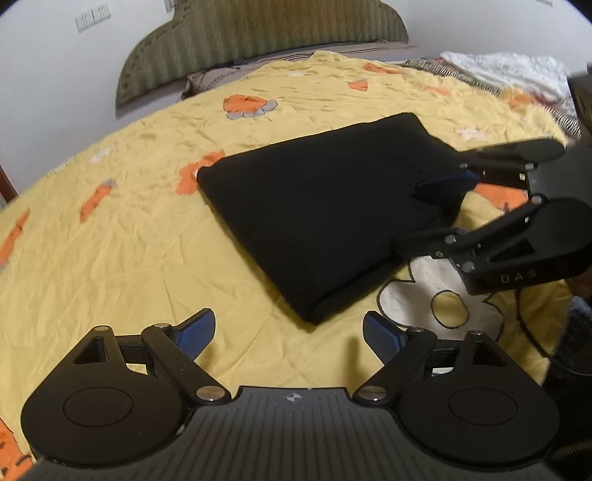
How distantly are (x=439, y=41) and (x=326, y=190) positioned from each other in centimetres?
220.1

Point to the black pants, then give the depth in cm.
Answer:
(325,207), 23.1 cm

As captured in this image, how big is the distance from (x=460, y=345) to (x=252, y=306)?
0.476 ft

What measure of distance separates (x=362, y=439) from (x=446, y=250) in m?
0.127

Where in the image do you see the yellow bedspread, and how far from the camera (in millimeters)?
[122, 229], 282 millimeters

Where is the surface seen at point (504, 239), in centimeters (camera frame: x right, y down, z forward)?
(11.4, -0.5, 11.7)

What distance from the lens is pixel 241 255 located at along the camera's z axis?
232 millimetres

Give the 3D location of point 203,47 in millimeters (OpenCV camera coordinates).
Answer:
(-443, -999, 1050)

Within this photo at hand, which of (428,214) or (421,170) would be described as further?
(421,170)

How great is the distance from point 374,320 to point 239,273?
12.7 centimetres

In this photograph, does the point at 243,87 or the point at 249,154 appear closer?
the point at 249,154

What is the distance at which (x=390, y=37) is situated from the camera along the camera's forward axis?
5.070 feet

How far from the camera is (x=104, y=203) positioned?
1.088 feet

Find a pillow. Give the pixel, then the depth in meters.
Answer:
(222, 77), 0.933 meters

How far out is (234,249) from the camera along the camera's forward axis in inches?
9.38

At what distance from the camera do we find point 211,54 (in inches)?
43.20

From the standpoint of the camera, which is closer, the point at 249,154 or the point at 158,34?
the point at 249,154

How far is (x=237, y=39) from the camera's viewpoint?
111.2cm

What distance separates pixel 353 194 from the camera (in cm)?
23.8

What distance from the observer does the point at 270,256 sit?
0.205 m
